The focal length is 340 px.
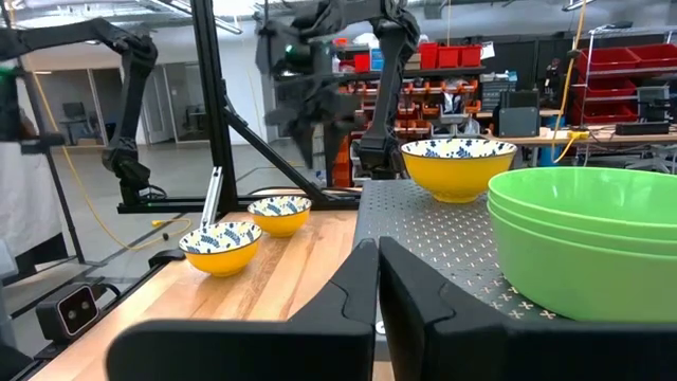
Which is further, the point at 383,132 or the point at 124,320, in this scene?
the point at 383,132

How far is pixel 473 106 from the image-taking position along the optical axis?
7.986ft

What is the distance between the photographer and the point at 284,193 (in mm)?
870

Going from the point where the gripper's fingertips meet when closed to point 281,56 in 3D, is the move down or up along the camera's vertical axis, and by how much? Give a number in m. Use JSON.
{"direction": "up", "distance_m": 0.229}

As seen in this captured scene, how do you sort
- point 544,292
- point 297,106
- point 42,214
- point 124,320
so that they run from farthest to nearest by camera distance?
point 42,214
point 297,106
point 124,320
point 544,292

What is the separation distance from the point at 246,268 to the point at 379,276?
49.2 centimetres

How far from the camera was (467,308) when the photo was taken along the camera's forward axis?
0.062 meters

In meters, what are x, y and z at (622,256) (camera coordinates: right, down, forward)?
(0.123, 0.028, 0.147)

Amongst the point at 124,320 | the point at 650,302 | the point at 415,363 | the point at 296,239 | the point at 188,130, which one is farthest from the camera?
the point at 188,130

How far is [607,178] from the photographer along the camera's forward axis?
233 mm

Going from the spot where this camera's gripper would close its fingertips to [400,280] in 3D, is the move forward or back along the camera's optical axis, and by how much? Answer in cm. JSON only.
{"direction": "back", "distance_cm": 3.4}

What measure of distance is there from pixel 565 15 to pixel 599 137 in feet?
9.632

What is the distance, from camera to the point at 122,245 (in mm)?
2697

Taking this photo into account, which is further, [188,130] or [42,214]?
[188,130]

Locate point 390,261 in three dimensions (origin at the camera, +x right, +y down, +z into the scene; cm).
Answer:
(1.2, 1.7, 8.4)

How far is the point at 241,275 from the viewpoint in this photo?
0.520 m

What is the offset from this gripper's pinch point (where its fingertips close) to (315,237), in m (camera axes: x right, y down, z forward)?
(-0.056, 0.067, 0.537)

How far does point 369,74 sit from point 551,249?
240.3cm

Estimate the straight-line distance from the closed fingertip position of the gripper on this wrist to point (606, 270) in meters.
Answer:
0.119

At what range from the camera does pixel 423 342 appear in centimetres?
6.2

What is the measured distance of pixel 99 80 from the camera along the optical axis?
4.202 m

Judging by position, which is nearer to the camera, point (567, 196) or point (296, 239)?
point (567, 196)

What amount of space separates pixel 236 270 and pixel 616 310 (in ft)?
1.507

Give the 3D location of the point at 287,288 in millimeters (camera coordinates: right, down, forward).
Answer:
(-74, 135, 479)

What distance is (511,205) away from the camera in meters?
0.180

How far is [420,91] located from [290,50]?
205.2 cm

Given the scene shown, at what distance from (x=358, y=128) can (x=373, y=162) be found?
14.3 centimetres
